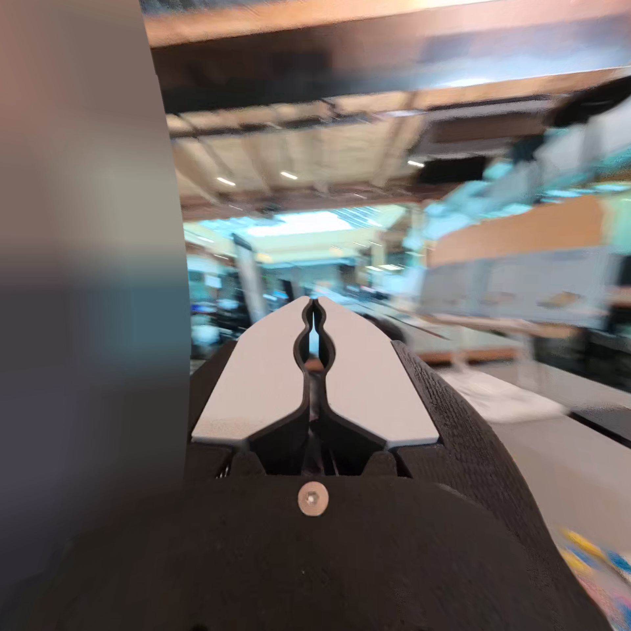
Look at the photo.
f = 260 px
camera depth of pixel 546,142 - 144.5 inches
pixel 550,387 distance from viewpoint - 22.5 inches
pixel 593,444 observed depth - 15.0 inches
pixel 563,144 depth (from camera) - 141.3 inches
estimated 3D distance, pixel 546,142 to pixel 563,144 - 7.8 inches
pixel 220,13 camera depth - 70.1 inches
